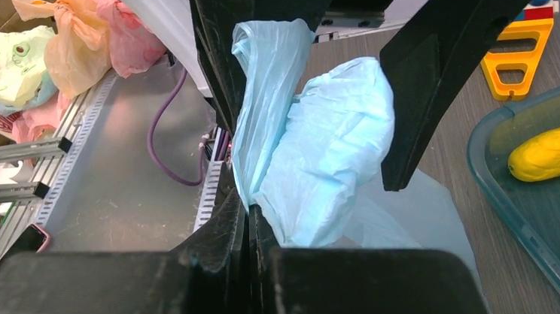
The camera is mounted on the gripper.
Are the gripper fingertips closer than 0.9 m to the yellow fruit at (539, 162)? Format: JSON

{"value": true}

